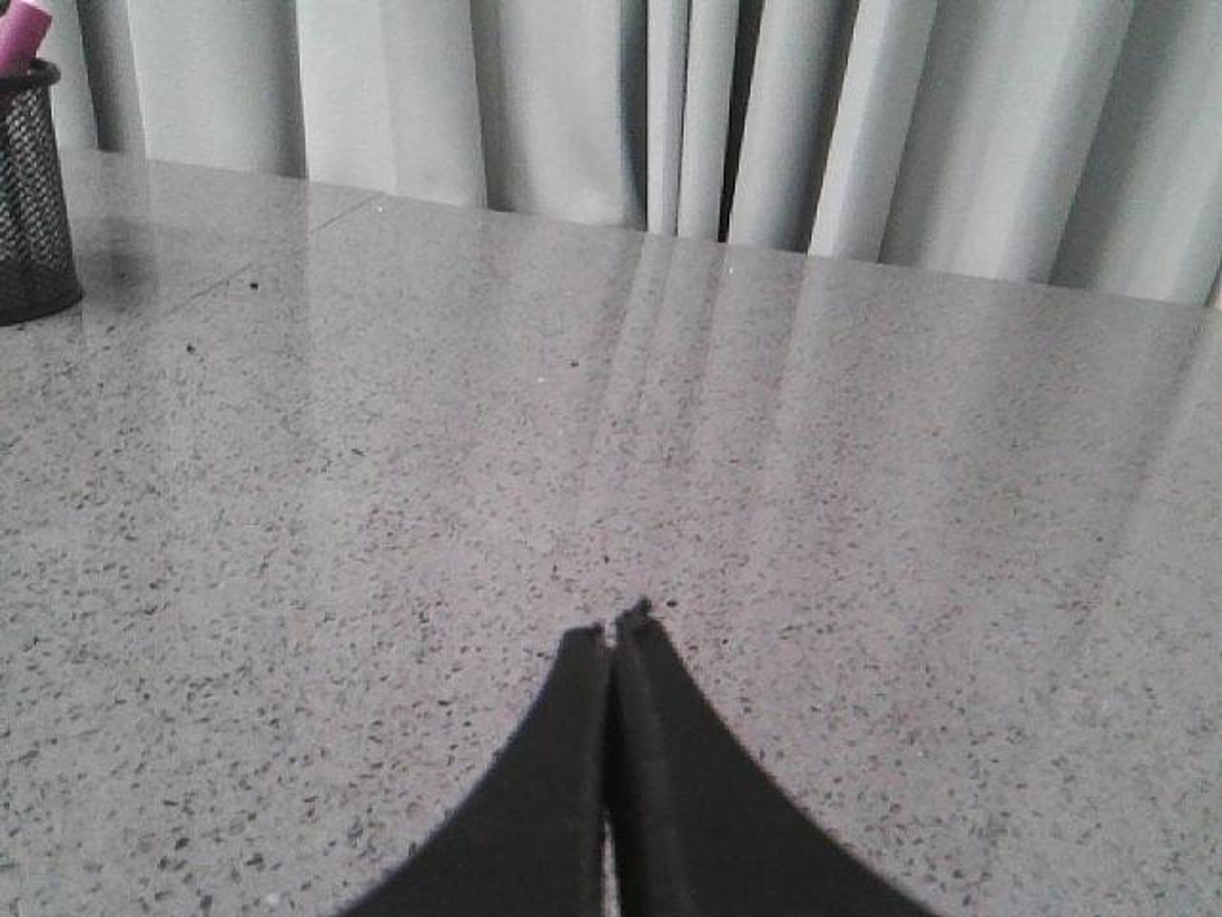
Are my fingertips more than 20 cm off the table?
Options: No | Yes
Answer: No
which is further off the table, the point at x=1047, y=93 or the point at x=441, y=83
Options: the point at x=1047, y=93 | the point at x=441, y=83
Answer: the point at x=1047, y=93
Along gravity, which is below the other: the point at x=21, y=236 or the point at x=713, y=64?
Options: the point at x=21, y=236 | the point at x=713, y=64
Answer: the point at x=21, y=236
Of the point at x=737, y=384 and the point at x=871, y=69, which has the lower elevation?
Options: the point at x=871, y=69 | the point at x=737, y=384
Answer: the point at x=737, y=384
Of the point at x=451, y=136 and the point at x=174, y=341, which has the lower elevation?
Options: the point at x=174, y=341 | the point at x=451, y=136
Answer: the point at x=174, y=341
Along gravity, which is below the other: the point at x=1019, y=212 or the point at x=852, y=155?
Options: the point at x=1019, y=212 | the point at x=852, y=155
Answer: the point at x=1019, y=212
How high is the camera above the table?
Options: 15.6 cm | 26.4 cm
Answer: 15.6 cm
